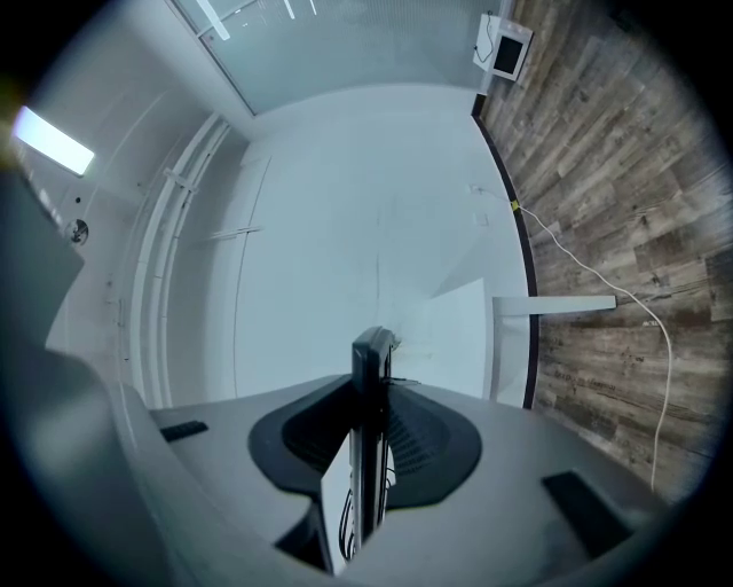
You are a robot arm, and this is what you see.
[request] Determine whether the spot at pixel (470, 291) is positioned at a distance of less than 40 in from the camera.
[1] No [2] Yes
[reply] [2] Yes
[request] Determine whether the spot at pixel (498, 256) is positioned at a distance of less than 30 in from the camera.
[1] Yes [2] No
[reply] [2] No
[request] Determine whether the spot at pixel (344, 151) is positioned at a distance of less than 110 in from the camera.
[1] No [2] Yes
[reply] [2] Yes
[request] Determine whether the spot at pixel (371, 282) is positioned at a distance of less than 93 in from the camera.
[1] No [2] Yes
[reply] [2] Yes
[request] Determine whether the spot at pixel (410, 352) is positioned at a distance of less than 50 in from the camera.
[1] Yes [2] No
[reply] [1] Yes
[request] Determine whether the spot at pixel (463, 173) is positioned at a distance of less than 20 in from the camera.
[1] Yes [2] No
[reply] [2] No
